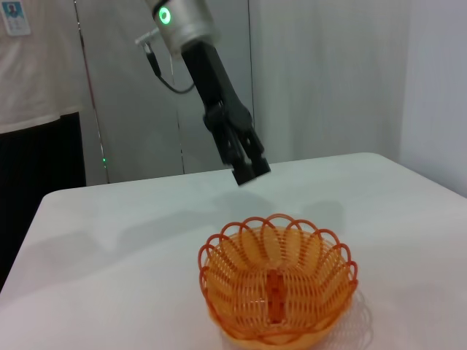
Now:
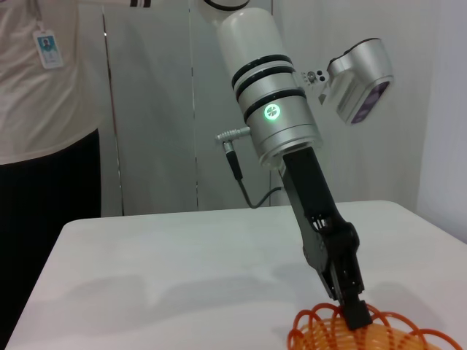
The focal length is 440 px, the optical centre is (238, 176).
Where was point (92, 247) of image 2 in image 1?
[71, 215]
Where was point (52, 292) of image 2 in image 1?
[32, 260]
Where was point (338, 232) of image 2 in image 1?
moved
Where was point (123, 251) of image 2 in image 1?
[103, 217]
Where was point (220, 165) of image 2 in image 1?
[203, 131]
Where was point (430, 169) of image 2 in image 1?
[411, 117]
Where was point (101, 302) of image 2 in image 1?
[81, 266]
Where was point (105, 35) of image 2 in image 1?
[75, 2]
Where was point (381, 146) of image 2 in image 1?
[362, 99]
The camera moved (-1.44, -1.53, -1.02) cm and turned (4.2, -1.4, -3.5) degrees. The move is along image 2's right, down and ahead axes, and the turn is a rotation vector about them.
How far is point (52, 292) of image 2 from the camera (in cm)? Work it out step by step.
In image 1: (32, 260)
Lens distortion: small
With the camera's turn undone = (32, 260) rotated by (-4.2, 1.4, 3.5) degrees = (36, 280)
Disparity in x = 36 - 52 = -16 px
Pixels from centre = 36 - 238 = -202 px
Depth = (focal length × move right - pixels from centre × move ahead) / disparity = (440 × (-1.44) - (-202) × (-1.02)) / (-16) = (-633.6 - 206.04) / (-16) = -839.64 / (-16) = 52.5 cm
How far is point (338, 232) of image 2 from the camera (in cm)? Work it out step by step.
In image 1: it moved, so can't triangulate
Estimated depth ≈ 36.0 cm
